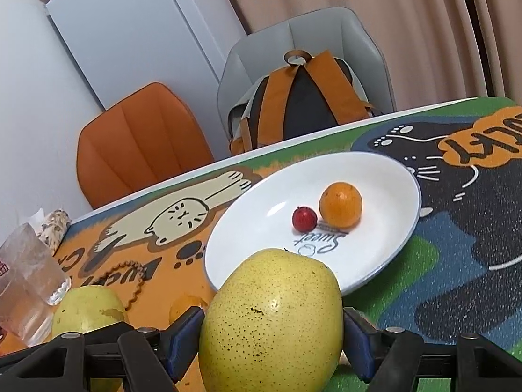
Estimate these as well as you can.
If fog creeps into the image from the top edge, which of the brighter yellow speckled pear-shaped fruit at (271, 335) or the orange at (339, 200) is swallowed first?
the orange

Suppose a depth-based mist overlay is applied to the picture. Which of the small red fruit at (305, 217) or the brighter yellow speckled pear-shaped fruit at (271, 335) would be hidden more by the mist?
the small red fruit

If the photo were read like a map with north at the top, which of the brighter yellow speckled pear-shaped fruit at (271, 335) or the small red fruit at (305, 217) would be further north?
the small red fruit

